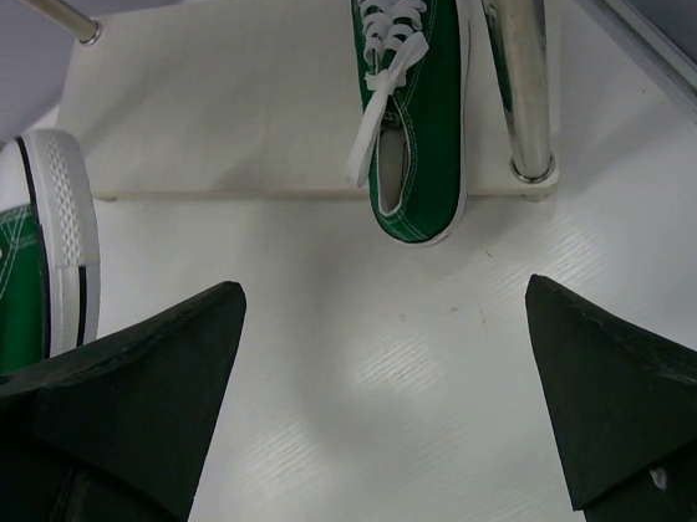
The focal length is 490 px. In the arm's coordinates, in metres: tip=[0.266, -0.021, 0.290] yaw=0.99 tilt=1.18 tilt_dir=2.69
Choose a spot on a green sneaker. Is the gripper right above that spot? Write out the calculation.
Green sneaker: pixel (407, 6)
Spot straight below the gripper: (496, 340)
Gap right in the image ≈ -0.030 m
Gap up in the image ≈ 0.227 m
Image right, in the arm's axes = (cos(yaw), sin(yaw)) = (cos(0.99), sin(0.99)) = (0.549, 0.836)
Image up, in the arm's axes = (-sin(yaw), cos(yaw)) = (-0.836, 0.549)
Move = gap right · image right + gap up · image up = -0.030 · (0.549, 0.836) + 0.227 · (-0.836, 0.549) = (-0.206, 0.100) m
New position = tip + move = (0.266, -0.021) + (-0.206, 0.100) = (0.060, 0.079) m
Length of the move = √((-0.206)² + 0.100²) = 0.229 m
Lined up (within 0.02 m)? 0.229 ≥ 0.02, so no
